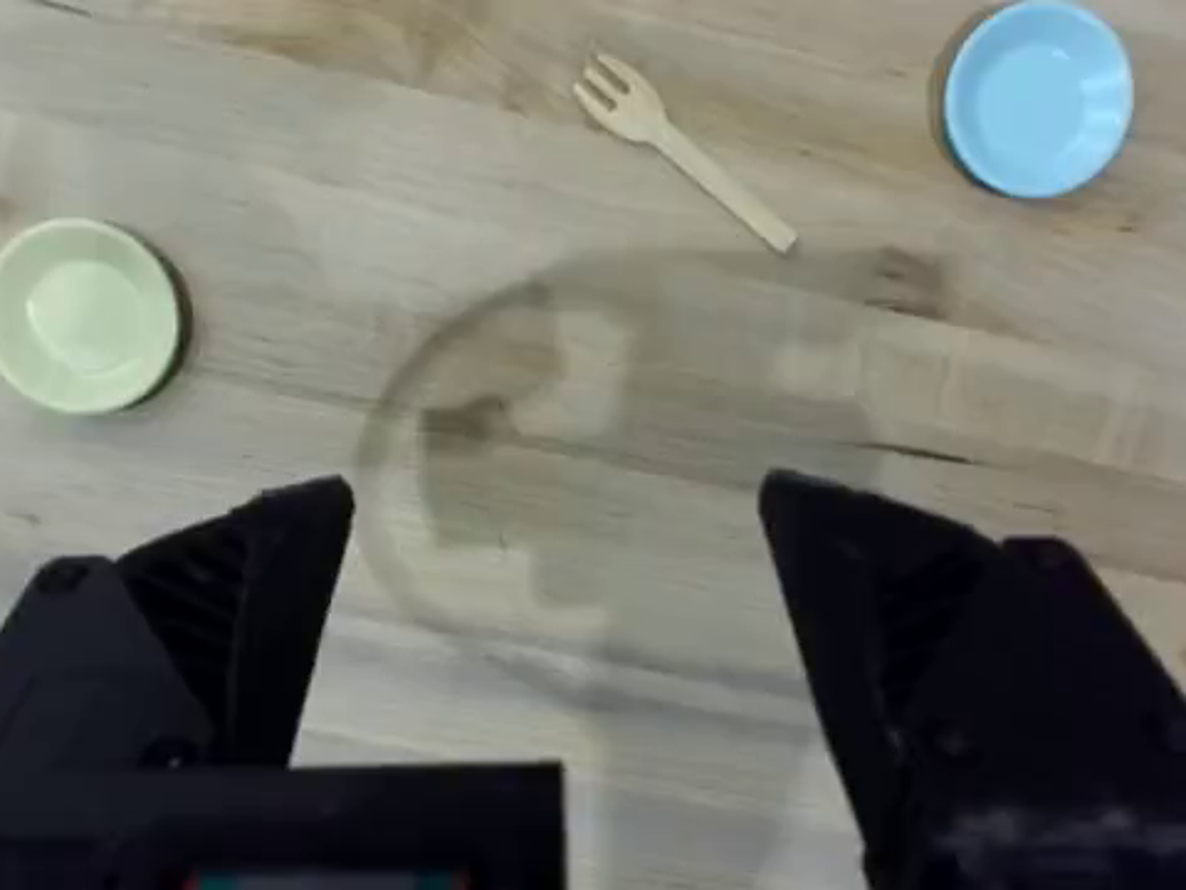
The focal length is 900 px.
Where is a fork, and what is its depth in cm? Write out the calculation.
Position in the image: (680, 149)
Opposite edges: (585, 65), (761, 241)
Size in the image = sqrt((761 - 585)^2 + (241 - 65)^2) = 249 px
Physical size ≈ 10.5 cm
Distance from the camera = focal length * physical size / size in the image = 900 * 10.5 / 249 = 38.0 cm
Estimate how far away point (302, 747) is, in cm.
40.8
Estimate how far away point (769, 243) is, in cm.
38.8
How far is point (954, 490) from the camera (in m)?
0.41
